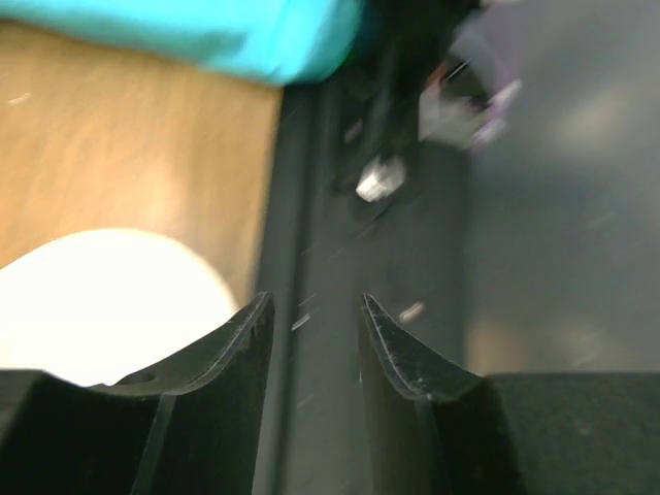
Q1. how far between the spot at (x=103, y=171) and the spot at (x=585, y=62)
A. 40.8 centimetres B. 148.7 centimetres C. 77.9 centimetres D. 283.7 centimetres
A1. A

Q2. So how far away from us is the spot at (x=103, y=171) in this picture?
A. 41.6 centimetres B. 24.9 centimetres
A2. B

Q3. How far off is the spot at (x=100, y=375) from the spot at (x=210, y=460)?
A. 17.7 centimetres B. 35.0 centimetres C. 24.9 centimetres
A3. A

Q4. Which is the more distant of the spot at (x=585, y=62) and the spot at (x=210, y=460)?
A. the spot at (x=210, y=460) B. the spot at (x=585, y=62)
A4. B

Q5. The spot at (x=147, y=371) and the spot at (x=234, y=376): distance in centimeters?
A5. 1.9 centimetres

